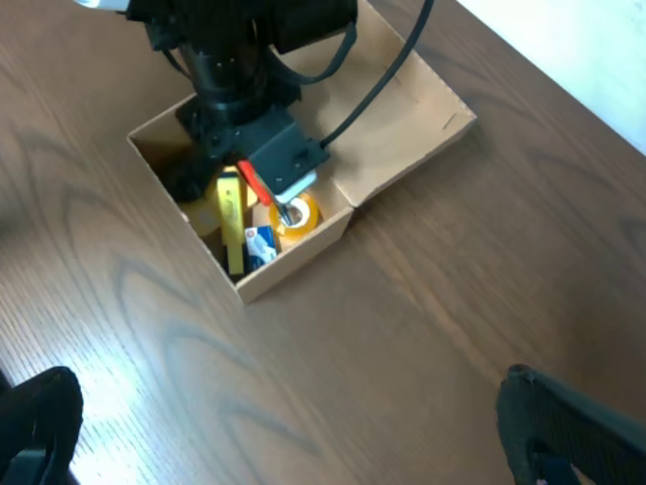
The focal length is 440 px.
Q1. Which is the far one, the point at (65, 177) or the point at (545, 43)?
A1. point at (545, 43)

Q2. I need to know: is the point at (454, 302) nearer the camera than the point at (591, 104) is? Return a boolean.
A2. True

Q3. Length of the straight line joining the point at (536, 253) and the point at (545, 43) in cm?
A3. 27.2

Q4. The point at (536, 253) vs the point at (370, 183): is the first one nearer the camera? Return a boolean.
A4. False

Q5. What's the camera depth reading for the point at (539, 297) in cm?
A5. 51.1

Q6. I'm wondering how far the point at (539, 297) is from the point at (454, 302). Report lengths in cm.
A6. 9.7

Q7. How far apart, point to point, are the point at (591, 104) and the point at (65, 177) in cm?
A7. 66.5

